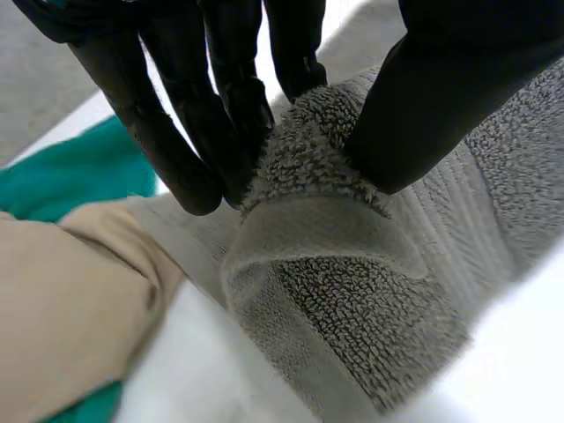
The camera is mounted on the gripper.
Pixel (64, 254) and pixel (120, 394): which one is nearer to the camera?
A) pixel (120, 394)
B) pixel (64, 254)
A
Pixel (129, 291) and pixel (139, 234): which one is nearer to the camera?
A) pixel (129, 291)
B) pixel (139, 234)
A
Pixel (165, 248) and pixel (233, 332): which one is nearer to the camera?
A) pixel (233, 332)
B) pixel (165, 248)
A
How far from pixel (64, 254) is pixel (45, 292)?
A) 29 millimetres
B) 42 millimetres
A
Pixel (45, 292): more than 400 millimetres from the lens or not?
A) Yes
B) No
B
